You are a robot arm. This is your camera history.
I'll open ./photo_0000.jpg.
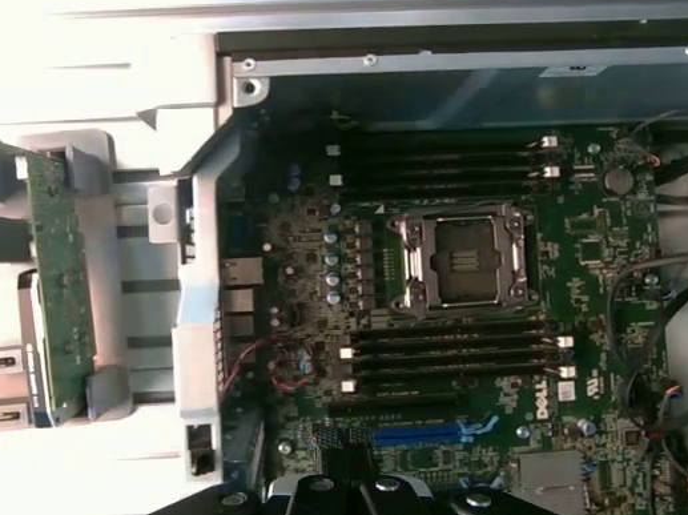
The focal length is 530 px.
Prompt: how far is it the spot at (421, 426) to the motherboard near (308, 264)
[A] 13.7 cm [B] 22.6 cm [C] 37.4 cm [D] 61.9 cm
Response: A

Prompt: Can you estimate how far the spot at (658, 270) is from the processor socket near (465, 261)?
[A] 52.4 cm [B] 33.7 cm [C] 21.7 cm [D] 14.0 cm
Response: D

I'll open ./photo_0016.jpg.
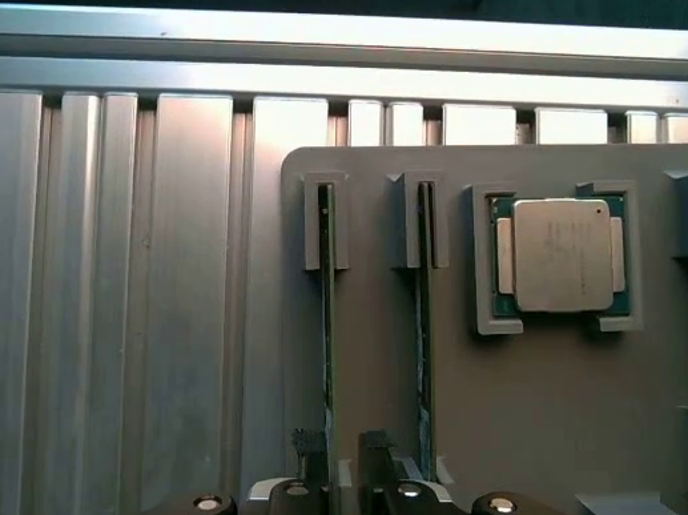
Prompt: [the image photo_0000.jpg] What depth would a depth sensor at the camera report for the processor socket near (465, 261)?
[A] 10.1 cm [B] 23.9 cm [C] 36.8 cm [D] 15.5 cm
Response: C

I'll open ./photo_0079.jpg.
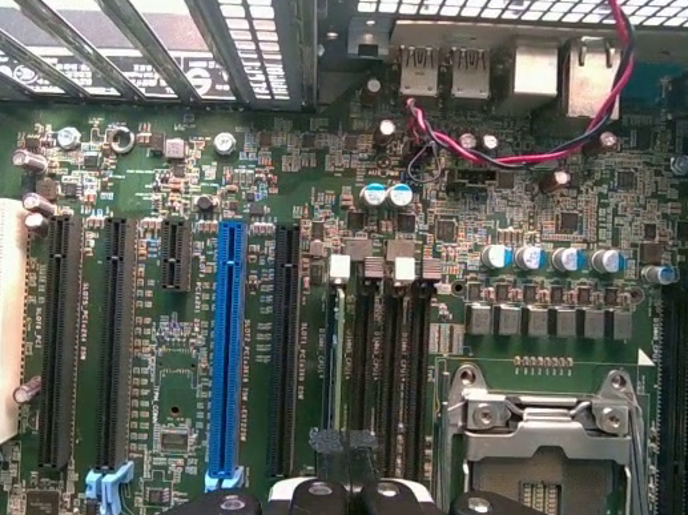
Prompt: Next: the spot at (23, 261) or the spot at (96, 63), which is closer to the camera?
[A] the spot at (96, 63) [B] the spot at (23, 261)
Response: A

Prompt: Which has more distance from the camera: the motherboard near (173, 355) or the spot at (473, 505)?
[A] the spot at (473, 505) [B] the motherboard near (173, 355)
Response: B

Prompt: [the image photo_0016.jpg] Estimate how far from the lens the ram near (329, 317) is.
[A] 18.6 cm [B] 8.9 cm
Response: A

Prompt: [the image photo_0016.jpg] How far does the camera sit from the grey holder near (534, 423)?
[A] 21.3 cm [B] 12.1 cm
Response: A

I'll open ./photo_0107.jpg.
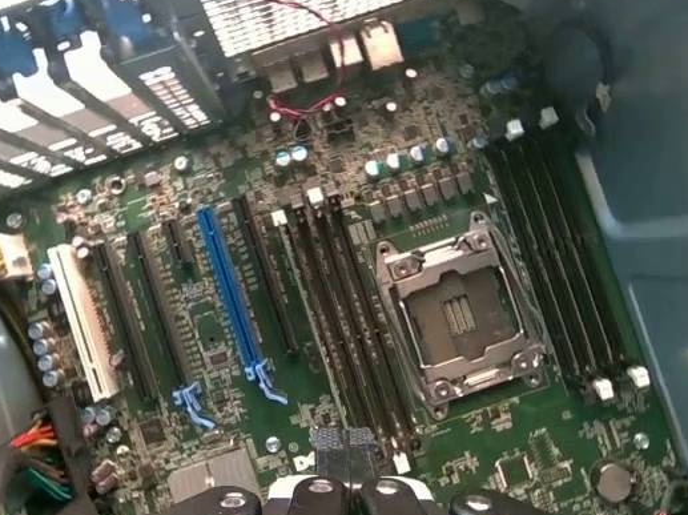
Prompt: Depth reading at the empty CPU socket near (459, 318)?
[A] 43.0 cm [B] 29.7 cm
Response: B

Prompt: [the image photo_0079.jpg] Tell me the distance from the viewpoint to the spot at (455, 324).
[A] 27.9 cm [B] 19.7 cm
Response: B

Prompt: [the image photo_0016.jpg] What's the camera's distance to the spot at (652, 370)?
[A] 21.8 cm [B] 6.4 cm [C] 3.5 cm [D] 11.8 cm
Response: A

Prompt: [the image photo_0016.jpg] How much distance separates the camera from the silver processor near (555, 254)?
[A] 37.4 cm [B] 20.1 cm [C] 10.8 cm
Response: B

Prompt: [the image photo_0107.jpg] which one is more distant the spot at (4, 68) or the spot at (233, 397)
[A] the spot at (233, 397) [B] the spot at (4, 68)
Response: A

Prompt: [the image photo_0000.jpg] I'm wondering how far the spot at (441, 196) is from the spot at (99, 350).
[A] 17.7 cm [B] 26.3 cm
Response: B

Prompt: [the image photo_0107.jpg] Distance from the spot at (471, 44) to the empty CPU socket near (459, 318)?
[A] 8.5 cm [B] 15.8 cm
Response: B

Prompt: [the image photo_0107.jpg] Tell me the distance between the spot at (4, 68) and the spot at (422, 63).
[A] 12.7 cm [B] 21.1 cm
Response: B

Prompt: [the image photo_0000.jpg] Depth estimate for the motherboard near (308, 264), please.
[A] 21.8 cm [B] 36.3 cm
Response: B

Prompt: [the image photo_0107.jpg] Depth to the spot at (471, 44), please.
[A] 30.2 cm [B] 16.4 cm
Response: A

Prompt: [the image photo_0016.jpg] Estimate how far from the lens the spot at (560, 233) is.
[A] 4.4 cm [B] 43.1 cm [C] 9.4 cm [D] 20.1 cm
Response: D

